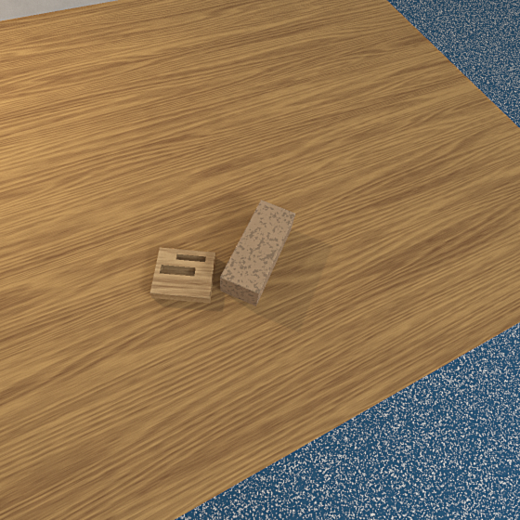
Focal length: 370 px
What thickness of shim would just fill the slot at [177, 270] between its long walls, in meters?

0.011 m.

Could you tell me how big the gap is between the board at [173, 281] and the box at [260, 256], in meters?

0.010 m.

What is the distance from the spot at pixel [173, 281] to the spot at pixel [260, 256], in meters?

0.102 m.

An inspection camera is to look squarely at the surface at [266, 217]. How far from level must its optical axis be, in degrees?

90°.

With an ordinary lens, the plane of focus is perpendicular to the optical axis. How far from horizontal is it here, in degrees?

27°.

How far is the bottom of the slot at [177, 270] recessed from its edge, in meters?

0.010 m.

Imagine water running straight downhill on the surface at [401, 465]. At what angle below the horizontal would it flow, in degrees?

0°.

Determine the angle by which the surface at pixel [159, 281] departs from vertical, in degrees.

90°.

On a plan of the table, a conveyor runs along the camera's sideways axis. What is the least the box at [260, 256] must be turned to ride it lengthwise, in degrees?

67°.

